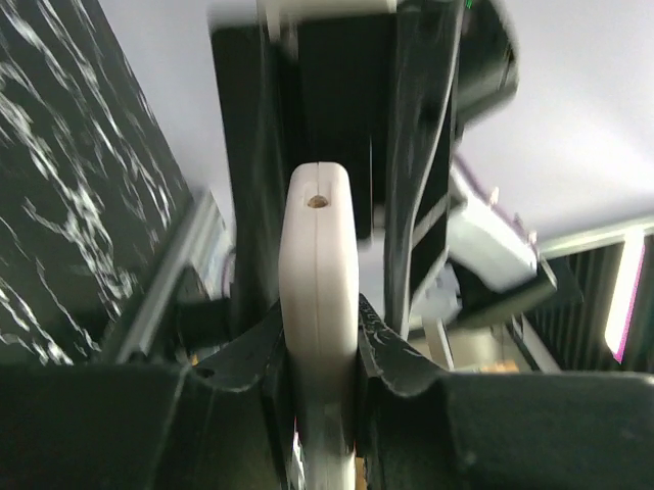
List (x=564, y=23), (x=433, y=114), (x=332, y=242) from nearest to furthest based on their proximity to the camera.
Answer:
1. (x=332, y=242)
2. (x=433, y=114)
3. (x=564, y=23)

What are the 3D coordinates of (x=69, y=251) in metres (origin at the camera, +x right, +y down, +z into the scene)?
(-0.216, 0.002, 0.330)

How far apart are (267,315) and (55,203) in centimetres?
30.4

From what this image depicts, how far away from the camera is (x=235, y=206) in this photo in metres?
0.140

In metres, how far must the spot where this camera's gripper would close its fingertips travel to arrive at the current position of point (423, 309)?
0.337

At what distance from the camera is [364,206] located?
0.184 m

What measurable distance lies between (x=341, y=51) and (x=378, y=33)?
0.051 ft

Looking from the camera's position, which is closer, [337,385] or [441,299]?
[337,385]

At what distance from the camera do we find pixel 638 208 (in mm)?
791

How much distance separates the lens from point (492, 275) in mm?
419

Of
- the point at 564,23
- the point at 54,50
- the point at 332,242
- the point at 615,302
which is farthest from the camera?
the point at 615,302

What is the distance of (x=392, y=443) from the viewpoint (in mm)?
56

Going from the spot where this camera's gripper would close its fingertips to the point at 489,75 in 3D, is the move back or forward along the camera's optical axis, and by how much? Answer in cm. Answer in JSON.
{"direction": "forward", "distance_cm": 7.3}

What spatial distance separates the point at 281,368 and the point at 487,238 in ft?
1.068

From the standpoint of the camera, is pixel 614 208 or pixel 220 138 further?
pixel 614 208

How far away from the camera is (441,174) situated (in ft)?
0.543

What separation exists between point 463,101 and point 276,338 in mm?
201

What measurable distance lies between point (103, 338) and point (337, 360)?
1.082 feet

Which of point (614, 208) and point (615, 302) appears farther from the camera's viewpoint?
point (615, 302)

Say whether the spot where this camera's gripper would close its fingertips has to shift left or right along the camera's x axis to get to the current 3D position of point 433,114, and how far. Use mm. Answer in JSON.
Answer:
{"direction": "right", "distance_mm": 39}

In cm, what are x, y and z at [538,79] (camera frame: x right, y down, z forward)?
(33.4, -27.1, 62.9)

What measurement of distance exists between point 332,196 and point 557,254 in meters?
0.863

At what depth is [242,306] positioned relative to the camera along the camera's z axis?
0.427 ft

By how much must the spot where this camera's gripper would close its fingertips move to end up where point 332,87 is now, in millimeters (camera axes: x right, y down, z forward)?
(4, -85, 11)

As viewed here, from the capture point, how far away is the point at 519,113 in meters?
0.660

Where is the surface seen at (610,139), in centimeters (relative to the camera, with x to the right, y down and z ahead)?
(50.0, -19.4, 69.9)

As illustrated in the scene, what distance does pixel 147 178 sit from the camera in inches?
19.58
